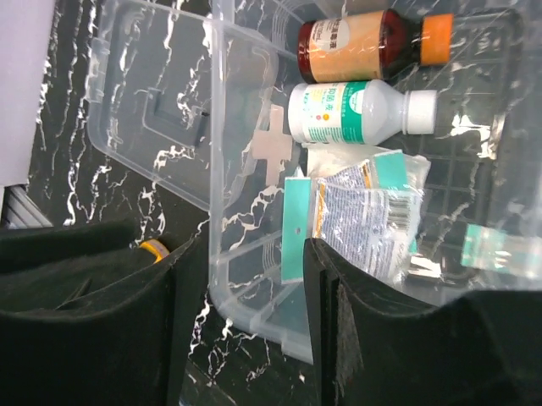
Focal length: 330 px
- the lid @ <437, 25> ahead of fingertips along the tool axis: 130mm.
- required lateral move for the lid @ <437, 25>: Right.
